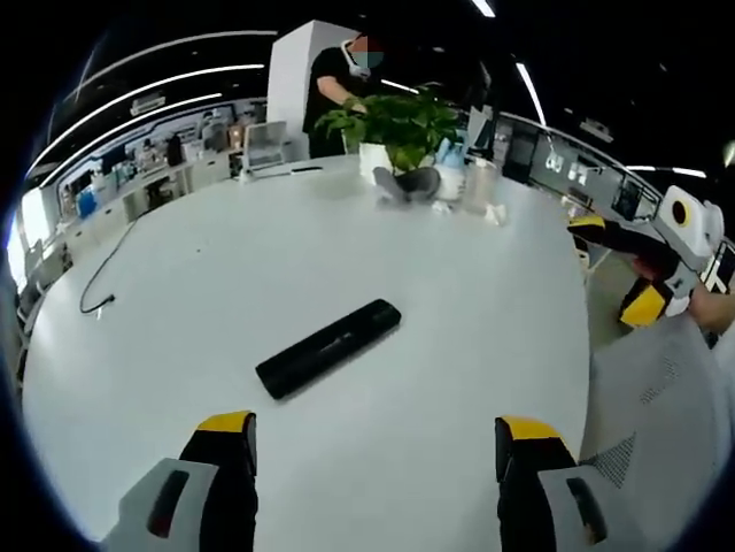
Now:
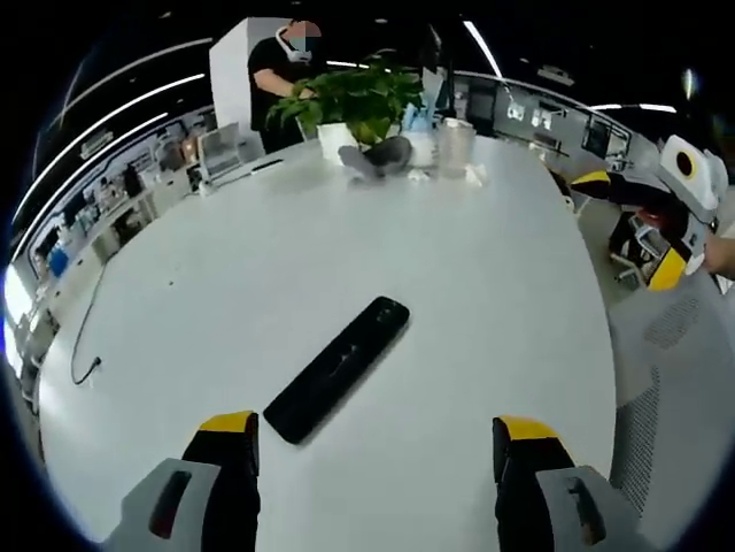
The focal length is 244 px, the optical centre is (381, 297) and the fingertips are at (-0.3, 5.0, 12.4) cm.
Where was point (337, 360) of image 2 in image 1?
[331, 340]
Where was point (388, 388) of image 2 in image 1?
[369, 373]
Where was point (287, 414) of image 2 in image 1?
[278, 375]
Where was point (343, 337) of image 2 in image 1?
[341, 324]
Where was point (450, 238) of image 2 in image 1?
[456, 265]
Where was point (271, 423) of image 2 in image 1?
[261, 379]
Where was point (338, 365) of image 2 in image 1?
[331, 343]
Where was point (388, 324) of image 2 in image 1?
[381, 323]
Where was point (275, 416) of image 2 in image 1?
[266, 374]
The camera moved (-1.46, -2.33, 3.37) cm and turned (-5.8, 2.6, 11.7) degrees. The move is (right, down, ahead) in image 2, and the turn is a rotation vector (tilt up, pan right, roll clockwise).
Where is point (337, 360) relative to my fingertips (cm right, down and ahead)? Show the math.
Match in image 1: (331, 340)
Lens distortion: small
Corrected for the turn = (331, 340) rotated by (5.8, -2.6, -11.7) degrees = (327, 326)
Shift in y = 326 − 360 = -34 px
Pixels from centre = 326 − 297 = 29 px
Depth = (focal length × move down − pixels from centre × move ahead) / shift = (244 × (-2.33) − 29 × 3.37) / (-34) = (-568.52 − 97.73) / (-34) = -666.25 / (-34) = 19.6 cm
Right of the camera ≈ -3.6 cm
Down from the camera ≈ 5.2 cm
From the fingertips = (right, down, depth) − fingertips = (-3.6, 5.2, 19.6) − (-0.3, 5.0, 12.4) = (-3.3, 0.2, 7.2) cm
Between the fingers? no
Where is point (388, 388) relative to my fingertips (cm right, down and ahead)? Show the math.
Match in image 1: (369, 373)
Lens distortion: small
Corrected for the turn = (369, 373) rotated by (5.8, -2.6, -11.7) degrees = (371, 349)
Shift in y = 349 − 388 = -39 px
Pixels from centre = 349 − 297 = 52 px
Depth = (focal length × move down − pixels from centre × move ahead) / shift = (244 × (-2.33) − 52 × 3.37) / (-39) = (-568.52 − 175.24) / (-39) = -743.76 / (-39) = 19.1 cm
Right of the camera ≈ 0.6 cm
Down from the camera ≈ 7.4 cm
From the fingertips = (right, down, depth) − fingertips = (0.6, 7.4, 19.1) − (-0.3, 5.0, 12.4) = (0.9, 2.4, 6.7) cm
Between the fingers? no
